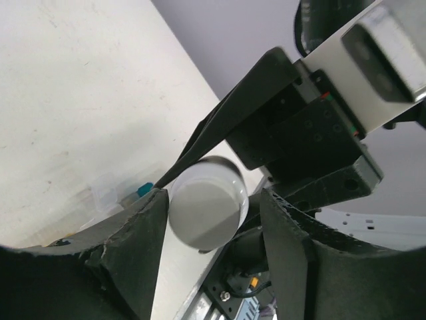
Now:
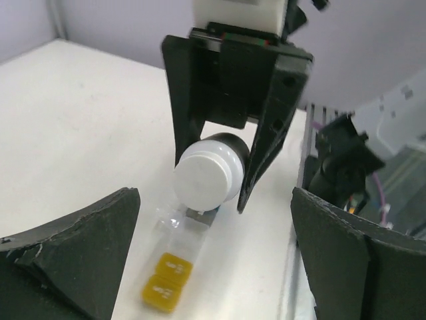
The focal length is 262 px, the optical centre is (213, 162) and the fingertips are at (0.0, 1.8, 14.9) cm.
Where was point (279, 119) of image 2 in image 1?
[308, 203]
